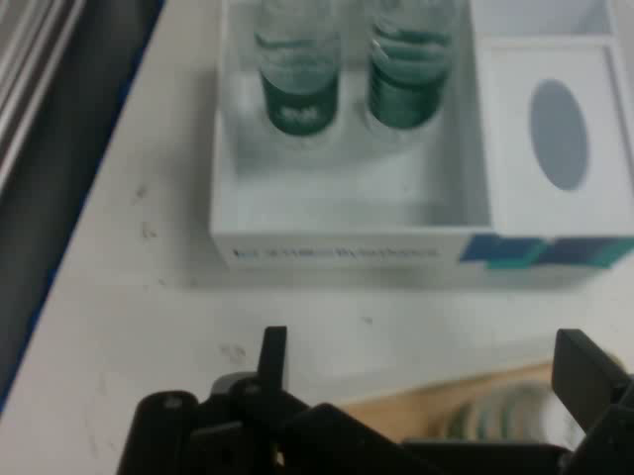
The distance between the lens and the spot at 221,254 is 45 cm.
The distance from the camera to the spot at 204,286 is 48 cm.
The image puts the spot at 170,325 at a depth of 47 cm.
The depth of the spot at 598,80 is 45 cm.
